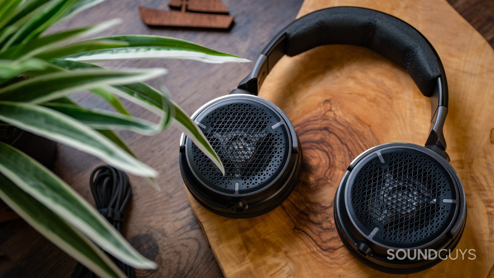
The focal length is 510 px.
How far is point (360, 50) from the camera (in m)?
0.474
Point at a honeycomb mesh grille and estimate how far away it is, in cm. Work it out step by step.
Position in the image: (402, 197)
Endpoints: (351, 187), (453, 208)
Span in the image = sqrt((453 - 351)^2 + (208 - 187)^2) = 104 px
Real span: about 7.6 cm
Distance = focal length * real span / span in the image = 510 * 7.6 / 104 = 37.3 cm
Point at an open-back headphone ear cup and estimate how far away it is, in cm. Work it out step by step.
Position in the image: (399, 207)
Endpoints: (335, 225), (463, 189)
Span in the image = sqrt((463 - 335)^2 + (225 - 189)^2) = 133 px
Real span: about 9.7 cm
Distance = focal length * real span / span in the image = 510 * 9.7 / 133 = 37.2 cm
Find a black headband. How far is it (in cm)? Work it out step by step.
Position in the image: (366, 36)
Endpoints: (280, 32), (443, 72)
Span in the image = sqrt((443 - 280)^2 + (72 - 32)^2) = 168 px
Real span: about 14.6 cm
Distance = focal length * real span / span in the image = 510 * 14.6 / 168 = 44.3 cm
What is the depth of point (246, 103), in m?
0.411
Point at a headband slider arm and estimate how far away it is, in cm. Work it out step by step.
Position in the image: (437, 117)
Endpoints: (436, 146), (439, 77)
Span in the image = sqrt((439 - 436)^2 + (146 - 77)^2) = 69 px
Real span: about 5.5 cm
Distance = focal length * real span / span in the image = 510 * 5.5 / 69 = 40.7 cm
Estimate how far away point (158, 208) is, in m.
0.460
